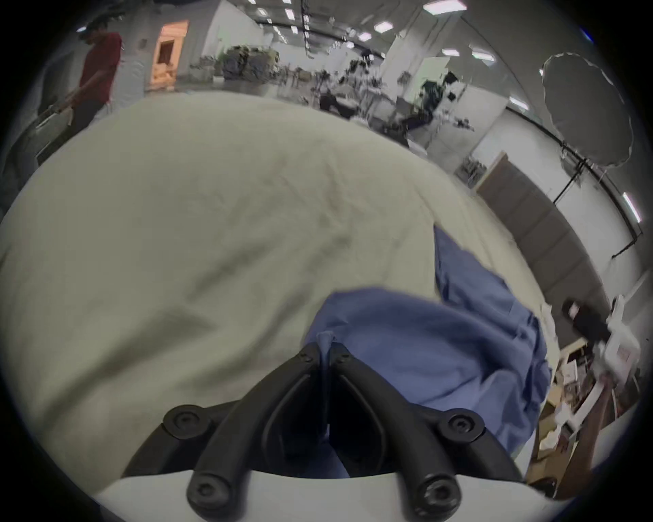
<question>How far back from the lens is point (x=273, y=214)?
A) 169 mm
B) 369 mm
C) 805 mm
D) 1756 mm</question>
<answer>A</answer>
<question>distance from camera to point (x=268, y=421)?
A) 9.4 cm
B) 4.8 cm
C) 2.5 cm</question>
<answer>B</answer>
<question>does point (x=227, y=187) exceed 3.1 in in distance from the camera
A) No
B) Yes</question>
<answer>B</answer>
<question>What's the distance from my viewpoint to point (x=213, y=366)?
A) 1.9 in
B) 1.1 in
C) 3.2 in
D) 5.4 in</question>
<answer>C</answer>
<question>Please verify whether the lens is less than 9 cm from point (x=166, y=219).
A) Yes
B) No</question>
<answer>B</answer>
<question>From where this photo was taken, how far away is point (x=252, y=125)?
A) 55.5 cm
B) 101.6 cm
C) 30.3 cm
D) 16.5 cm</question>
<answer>C</answer>
